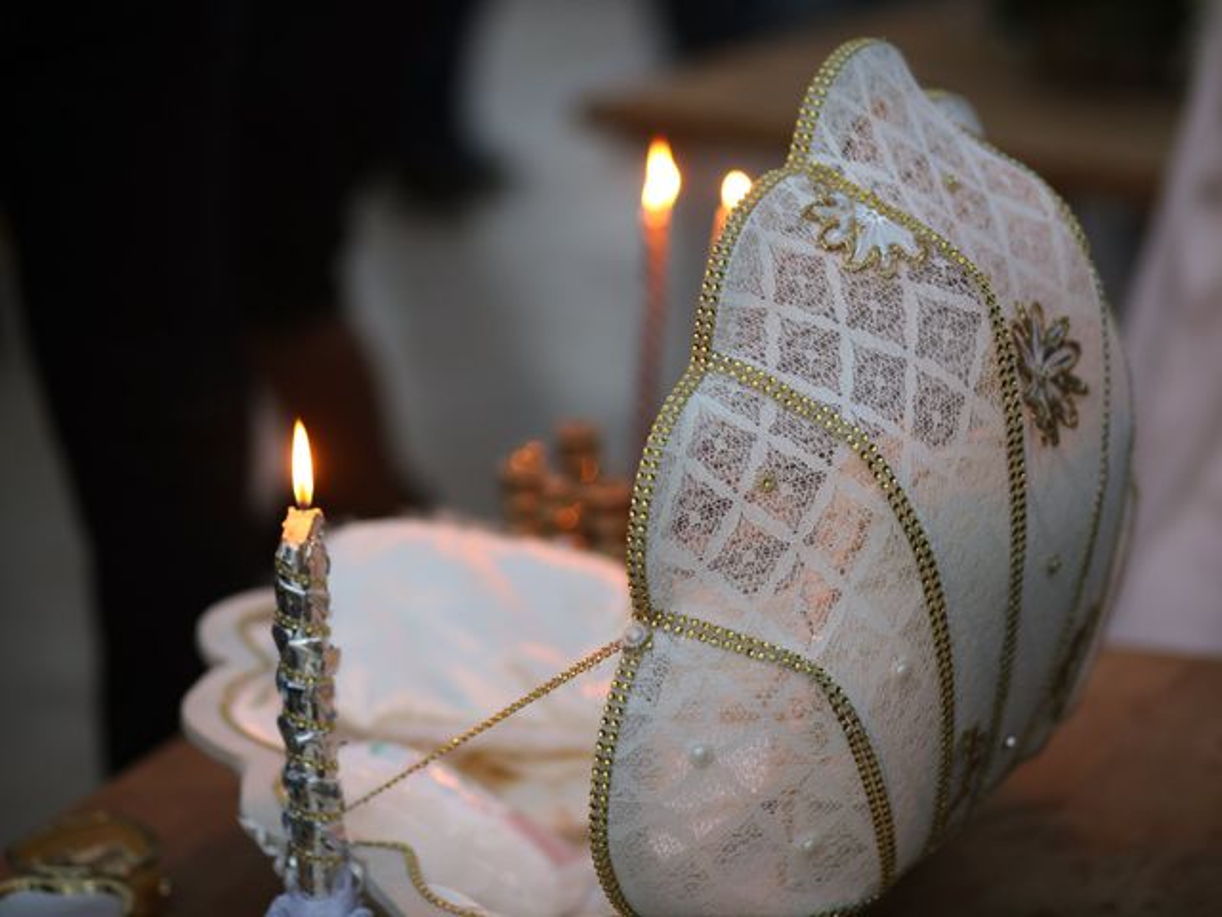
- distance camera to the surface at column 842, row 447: 43in
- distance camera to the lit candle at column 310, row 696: 44in
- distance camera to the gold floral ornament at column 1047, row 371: 46in
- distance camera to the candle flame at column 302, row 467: 44in
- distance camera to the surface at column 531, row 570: 56in
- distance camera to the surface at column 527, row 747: 53in
